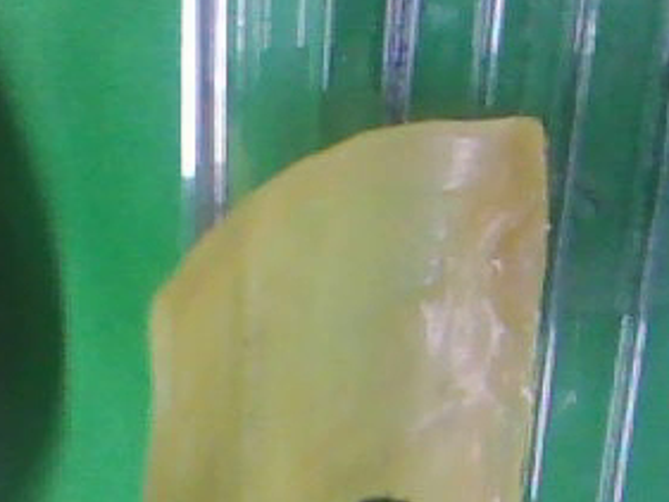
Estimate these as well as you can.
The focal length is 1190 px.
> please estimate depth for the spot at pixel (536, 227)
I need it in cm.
16.1 centimeters
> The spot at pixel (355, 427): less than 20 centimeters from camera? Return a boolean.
true
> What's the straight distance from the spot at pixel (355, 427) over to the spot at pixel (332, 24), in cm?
5.2 centimeters
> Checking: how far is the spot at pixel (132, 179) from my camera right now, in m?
0.168 meters
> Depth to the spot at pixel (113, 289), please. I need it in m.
0.174 meters
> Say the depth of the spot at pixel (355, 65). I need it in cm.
15.9 centimeters
